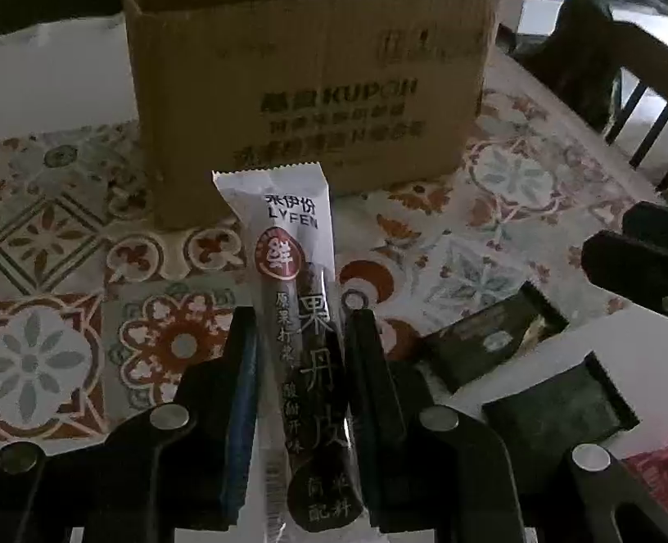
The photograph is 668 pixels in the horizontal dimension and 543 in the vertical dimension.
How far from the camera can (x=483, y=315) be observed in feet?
0.96

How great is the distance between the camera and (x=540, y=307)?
29.9cm

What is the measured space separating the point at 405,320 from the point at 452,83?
0.512 ft

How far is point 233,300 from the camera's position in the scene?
28.7cm

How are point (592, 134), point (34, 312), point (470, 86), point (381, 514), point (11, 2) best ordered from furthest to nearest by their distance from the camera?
point (11, 2), point (592, 134), point (470, 86), point (34, 312), point (381, 514)

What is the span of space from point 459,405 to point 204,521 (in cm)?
20.4

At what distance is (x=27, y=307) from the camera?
0.26 m

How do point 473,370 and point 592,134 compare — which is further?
point 592,134

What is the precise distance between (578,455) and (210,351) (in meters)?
0.22

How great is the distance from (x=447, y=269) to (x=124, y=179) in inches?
9.47

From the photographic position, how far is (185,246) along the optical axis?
0.31 m

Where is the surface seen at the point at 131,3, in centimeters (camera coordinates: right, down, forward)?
(-10.1, -13.1, 21.0)

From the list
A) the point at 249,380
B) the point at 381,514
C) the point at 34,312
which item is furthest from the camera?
the point at 34,312

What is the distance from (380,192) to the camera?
1.189 feet

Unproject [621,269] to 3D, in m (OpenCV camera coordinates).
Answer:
(0.086, 0.002, 0.133)

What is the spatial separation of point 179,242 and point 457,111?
208 millimetres

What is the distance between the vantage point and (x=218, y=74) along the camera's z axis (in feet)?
0.79

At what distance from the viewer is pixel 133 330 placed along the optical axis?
10.45 inches

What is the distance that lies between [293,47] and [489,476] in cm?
23.5

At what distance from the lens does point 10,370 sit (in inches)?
9.23

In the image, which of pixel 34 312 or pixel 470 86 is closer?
pixel 34 312

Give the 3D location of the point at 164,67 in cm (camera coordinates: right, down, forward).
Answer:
(-8.5, -10.0, 22.6)

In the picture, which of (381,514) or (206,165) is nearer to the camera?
(381,514)
